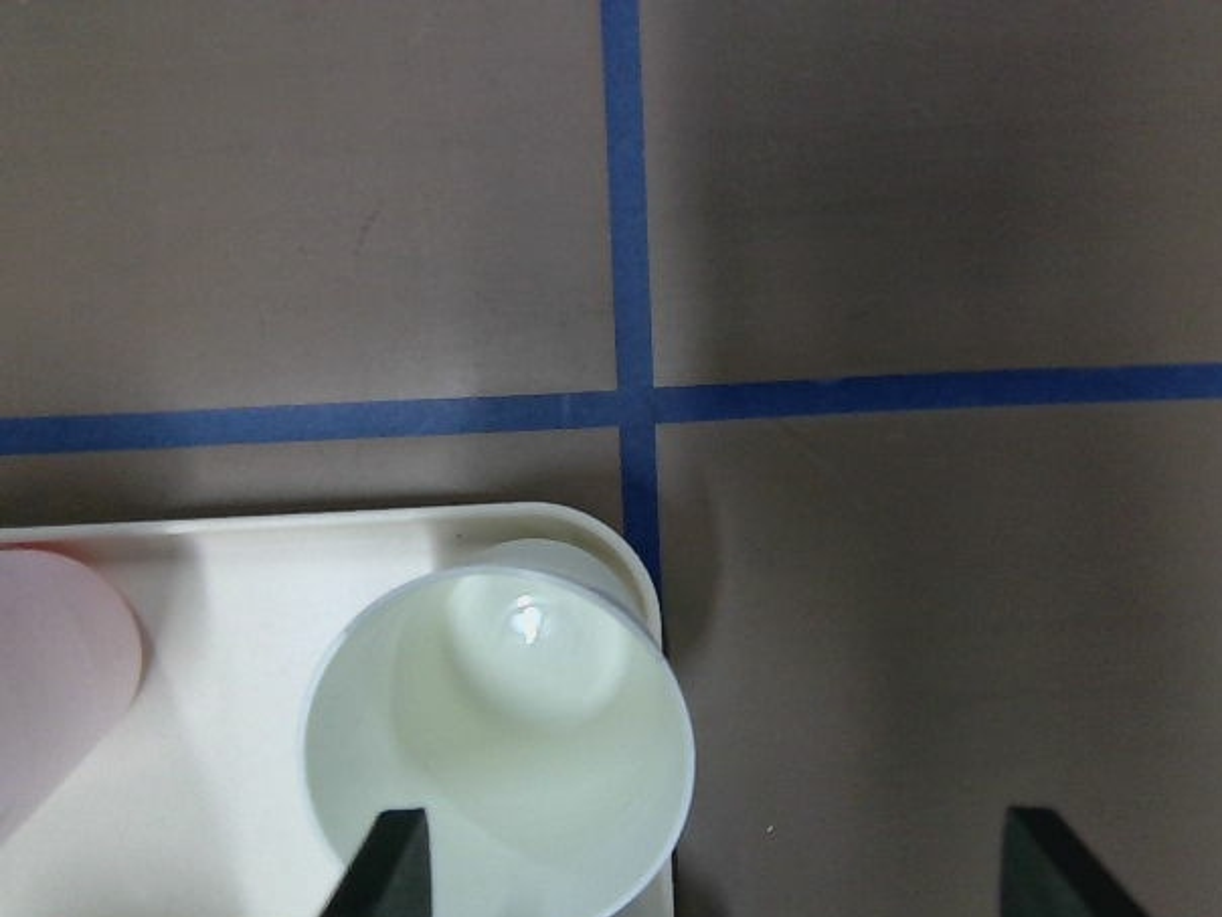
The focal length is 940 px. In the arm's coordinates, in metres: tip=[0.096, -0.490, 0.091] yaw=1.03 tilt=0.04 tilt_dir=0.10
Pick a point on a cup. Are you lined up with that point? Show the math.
Cup: at (500, 697)
Where the gripper would land: (689, 651)
Gap right in the image ≈ -0.051 m
Gap up in the image ≈ -0.012 m
Image right, in the arm's axes = (cos(yaw), sin(yaw)) = (cos(1.03), sin(1.03)) = (0.515, 0.857)
Image up, in the arm's axes = (-sin(yaw), cos(yaw)) = (-0.857, 0.515)
Move = gap right * image right + gap up * image up = -0.051 * (0.515, 0.857) + (-0.012) * (-0.857, 0.515) = (-0.016, -0.050) m
New position = tip + move = (0.096, -0.490) + (-0.016, -0.050) = (0.080, -0.540) m
Distance to move = sqrt((-0.016)^2 + (-0.050)^2) = 0.052 m
Lined up (within 0.02 m)? 0.052 >= 0.02, so no
